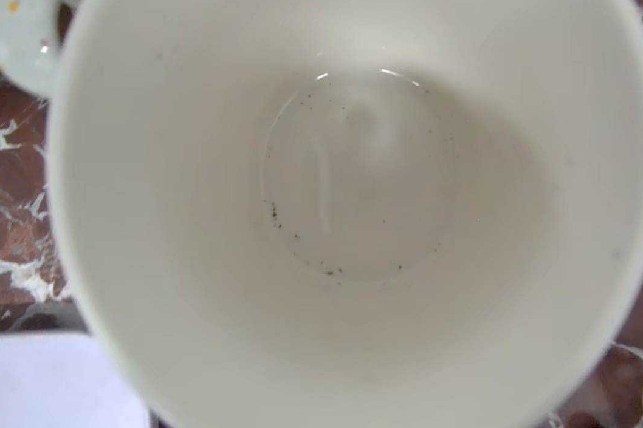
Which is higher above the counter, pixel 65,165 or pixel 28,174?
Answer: pixel 65,165
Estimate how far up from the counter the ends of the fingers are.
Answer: 0.093 meters
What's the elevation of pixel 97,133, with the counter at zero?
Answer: 0.129 meters
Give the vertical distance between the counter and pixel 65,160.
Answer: 0.135 meters
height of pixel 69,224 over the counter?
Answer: 0.135 meters
